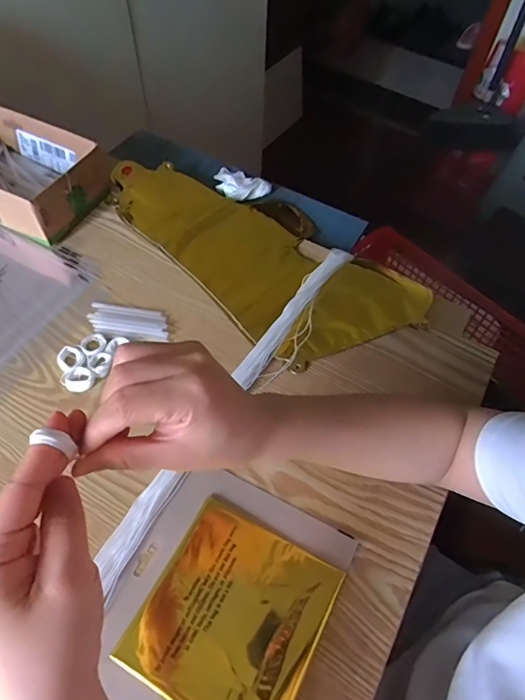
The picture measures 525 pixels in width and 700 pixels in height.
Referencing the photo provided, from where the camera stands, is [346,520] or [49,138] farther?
[49,138]

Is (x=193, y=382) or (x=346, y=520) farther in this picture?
(x=346, y=520)

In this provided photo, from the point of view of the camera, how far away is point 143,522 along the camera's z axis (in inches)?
15.59

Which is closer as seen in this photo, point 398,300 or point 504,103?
point 398,300

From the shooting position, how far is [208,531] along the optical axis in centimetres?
39.6

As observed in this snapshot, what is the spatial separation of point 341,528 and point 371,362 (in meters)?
0.18

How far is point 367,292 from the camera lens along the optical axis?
0.56 meters

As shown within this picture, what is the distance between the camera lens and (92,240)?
23.19 inches

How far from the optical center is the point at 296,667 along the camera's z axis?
1.152 ft

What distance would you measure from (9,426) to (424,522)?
0.40 m

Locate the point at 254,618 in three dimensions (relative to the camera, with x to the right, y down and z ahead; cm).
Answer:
(-0.6, 21.2, 36.6)

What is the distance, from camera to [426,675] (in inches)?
17.07

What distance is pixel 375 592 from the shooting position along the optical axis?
14.99 inches

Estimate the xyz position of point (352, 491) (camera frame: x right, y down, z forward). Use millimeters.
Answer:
(83, 131, 426)

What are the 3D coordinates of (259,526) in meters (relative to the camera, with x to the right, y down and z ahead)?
(-0.002, 0.154, 0.405)

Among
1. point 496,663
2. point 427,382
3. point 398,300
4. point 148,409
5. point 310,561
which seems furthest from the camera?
point 398,300

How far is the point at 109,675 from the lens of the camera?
339mm

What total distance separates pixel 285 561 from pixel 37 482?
0.24m

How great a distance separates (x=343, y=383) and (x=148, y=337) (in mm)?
216

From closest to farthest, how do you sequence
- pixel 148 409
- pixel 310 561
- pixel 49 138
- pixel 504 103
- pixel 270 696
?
pixel 148 409 → pixel 270 696 → pixel 310 561 → pixel 49 138 → pixel 504 103

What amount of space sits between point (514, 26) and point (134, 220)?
6.794ft

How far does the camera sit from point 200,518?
0.40 m

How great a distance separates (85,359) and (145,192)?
10.73 inches
